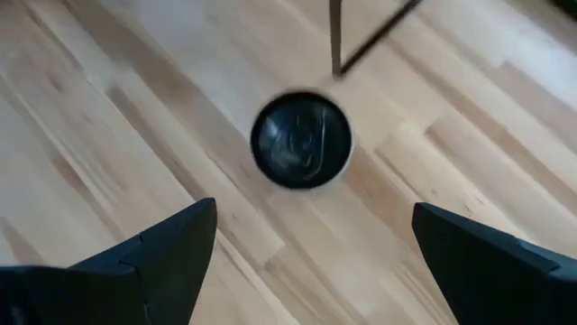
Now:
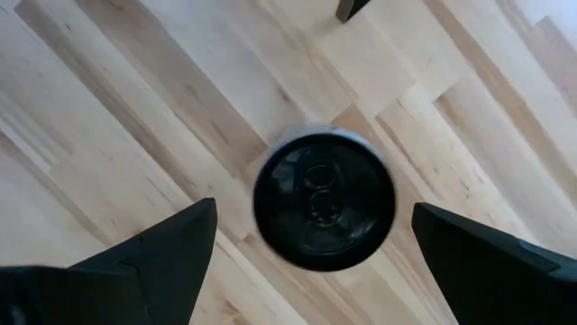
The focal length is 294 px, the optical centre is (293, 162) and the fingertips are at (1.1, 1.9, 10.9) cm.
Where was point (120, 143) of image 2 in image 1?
[166, 183]
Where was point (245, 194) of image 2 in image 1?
[266, 223]
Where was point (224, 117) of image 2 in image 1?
[249, 160]
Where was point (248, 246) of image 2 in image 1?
[269, 274]
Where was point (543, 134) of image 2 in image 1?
[531, 156]
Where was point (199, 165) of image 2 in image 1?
[228, 199]
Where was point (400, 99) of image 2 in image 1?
[393, 135]
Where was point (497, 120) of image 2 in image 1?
[484, 146]
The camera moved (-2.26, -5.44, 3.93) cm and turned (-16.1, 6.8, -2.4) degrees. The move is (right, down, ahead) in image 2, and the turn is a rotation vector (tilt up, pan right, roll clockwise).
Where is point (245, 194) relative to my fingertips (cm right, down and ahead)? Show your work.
Match in image 1: (266, 223)
Lens distortion: small
With the camera's turn undone = (266, 223) rotated by (16.1, -6.8, 2.4) degrees = (230, 138)
Shift in y = 138 − 194 = -56 px
Pixels from centre = 138 − 162 = -24 px
Depth = (focal length × move down − pixels from centre × move ahead) ÷ shift = (294 × (-5.44) − (-24) × 3.93) ÷ (-56) = (-1599.36 − (-94.32)) ÷ (-56) = -1505.04 ÷ (-56) = 26.9 cm
Right of the camera = (x − centre x) × depth ÷ focal length = (245 − 293) × 26.9 ÷ 294 = -4.4 cm
Down from the camera = (y − centre y) × depth ÷ focal length = (194 − 162) × 26.9 ÷ 294 = 2.9 cm
Offset = (right, down, depth) − fingertips = (-4.4, 2.9, 26.9) − (1.1, 1.9, 10.9) = (-5.5, 1.0, 16.0) cm
Would the fingertips close on that exact spot? no
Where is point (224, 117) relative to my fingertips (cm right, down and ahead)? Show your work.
Match in image 1: (249, 160)
Lens distortion: small
With the camera's turn undone = (249, 160) rotated by (16.1, -6.8, 2.4) degrees = (211, 71)
Shift in y = 71 − 117 = -46 px
Pixels from centre = 71 − 162 = -91 px
Depth = (focal length × move down − pixels from centre × move ahead) ÷ shift = (294 × (-5.44) − (-91) × 3.93) ÷ (-46) = (-1599.36 − (-357.63)) ÷ (-46) = -1241.73 ÷ (-46) = 27.0 cm
Right of the camera = (x − centre x) × depth ÷ focal length = (224 − 293) × 27.0 ÷ 294 = -6.3 cm
Down from the camera = (y − centre y) × depth ÷ focal length = (117 − 162) × 27.0 ÷ 294 = -4.1 cm
Offset = (right, down, depth) − fingertips = (-6.3, -4.1, 27.0) − (1.1, 1.9, 10.9) = (-7.4, -6.0, 16.1) cm
Would the fingertips close on that exact spot? no
